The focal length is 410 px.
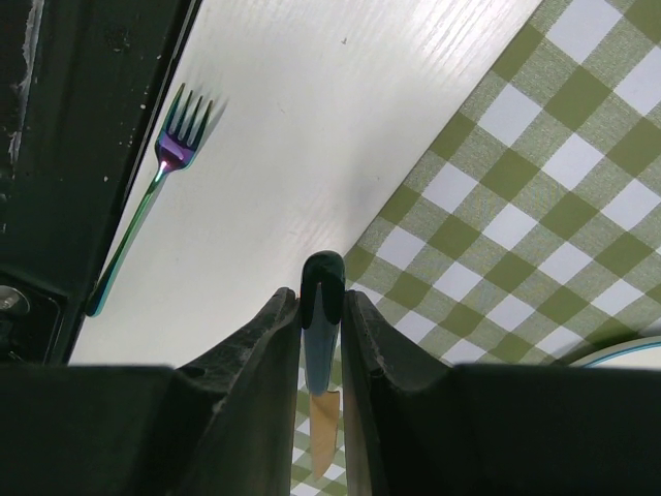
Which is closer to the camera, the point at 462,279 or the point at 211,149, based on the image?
the point at 211,149

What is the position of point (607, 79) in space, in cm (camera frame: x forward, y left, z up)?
(20.3, -14.2, 8.4)

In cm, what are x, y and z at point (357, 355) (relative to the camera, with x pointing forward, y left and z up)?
(8.3, -0.6, -2.3)

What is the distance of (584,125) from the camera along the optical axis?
0.709 ft

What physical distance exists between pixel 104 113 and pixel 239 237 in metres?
0.107

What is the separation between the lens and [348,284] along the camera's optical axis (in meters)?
0.280

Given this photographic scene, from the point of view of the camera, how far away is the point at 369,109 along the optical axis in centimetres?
22.2

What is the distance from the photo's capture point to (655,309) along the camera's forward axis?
0.272 m

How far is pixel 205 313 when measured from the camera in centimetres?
30.9

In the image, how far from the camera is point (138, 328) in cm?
32.3

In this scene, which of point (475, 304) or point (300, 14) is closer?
point (300, 14)

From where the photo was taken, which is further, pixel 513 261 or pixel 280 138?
pixel 513 261

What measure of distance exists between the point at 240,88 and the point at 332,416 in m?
0.181

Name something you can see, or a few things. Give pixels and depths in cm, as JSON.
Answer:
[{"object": "knife", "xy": [319, 336], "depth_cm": 14.7}]

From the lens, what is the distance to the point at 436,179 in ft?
0.781

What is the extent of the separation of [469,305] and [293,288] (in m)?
0.124

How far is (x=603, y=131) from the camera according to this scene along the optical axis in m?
0.217

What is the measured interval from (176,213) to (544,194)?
23.0cm
